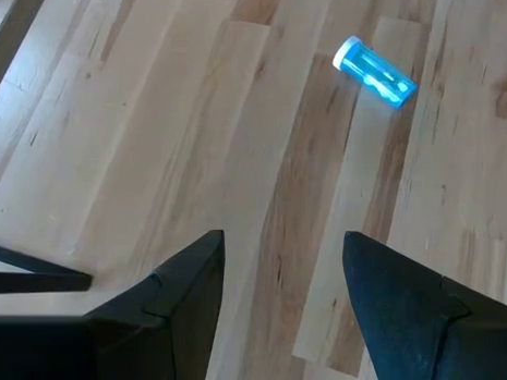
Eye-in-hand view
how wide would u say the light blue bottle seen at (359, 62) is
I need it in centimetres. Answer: 2.3cm
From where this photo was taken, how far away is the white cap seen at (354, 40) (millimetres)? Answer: 269mm
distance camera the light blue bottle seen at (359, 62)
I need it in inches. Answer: 10.6in
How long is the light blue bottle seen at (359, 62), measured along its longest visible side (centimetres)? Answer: 6.3cm
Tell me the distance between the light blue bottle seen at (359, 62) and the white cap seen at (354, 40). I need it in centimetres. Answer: 1.7cm
